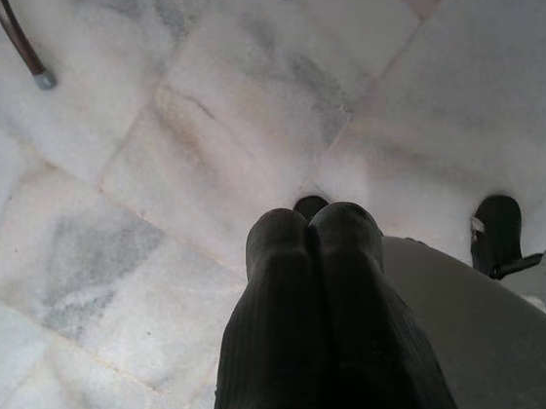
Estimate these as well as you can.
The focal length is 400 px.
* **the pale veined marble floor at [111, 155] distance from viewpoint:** 636 millimeters.
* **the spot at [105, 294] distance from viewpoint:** 651 millimeters.
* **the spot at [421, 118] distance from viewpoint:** 610 millimeters.
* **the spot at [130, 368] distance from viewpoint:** 656 millimeters.
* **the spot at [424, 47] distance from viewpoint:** 607 millimeters.
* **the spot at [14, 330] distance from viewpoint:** 664 millimeters.
